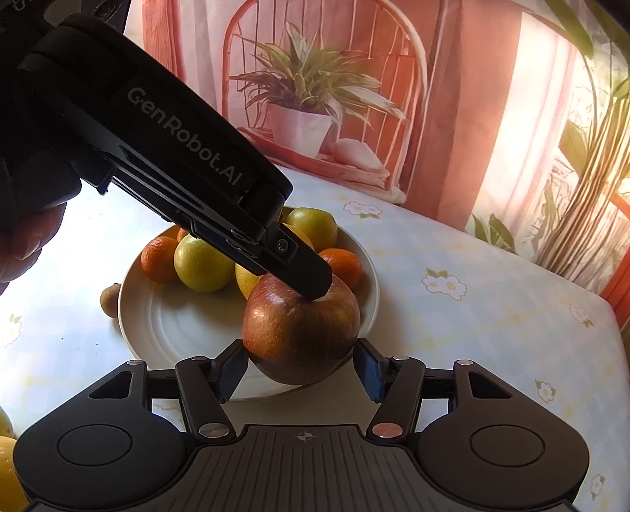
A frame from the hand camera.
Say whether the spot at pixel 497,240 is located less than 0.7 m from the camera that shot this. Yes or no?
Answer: Yes.
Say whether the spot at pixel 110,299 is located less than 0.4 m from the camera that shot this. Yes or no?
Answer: Yes.
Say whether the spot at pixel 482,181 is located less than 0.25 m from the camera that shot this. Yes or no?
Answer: No.
